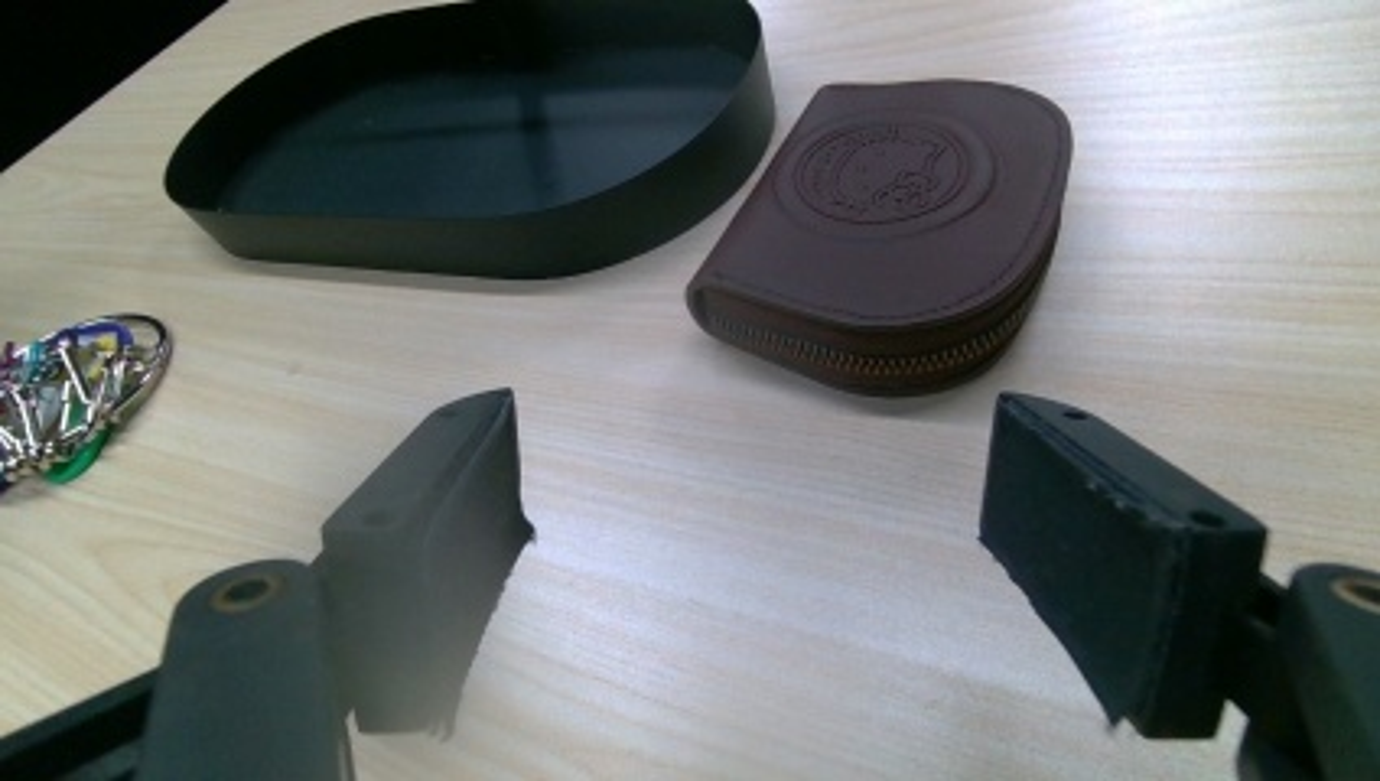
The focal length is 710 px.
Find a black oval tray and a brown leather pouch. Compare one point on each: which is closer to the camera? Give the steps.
Black oval tray: pixel (489, 138), depth: about 32.0 cm
Brown leather pouch: pixel (870, 278), depth: about 17.5 cm
Comparison: 17.5 < 32.0
Closer to the camera: brown leather pouch
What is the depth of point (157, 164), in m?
0.412
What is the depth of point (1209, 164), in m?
0.204
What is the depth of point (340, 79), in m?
0.392
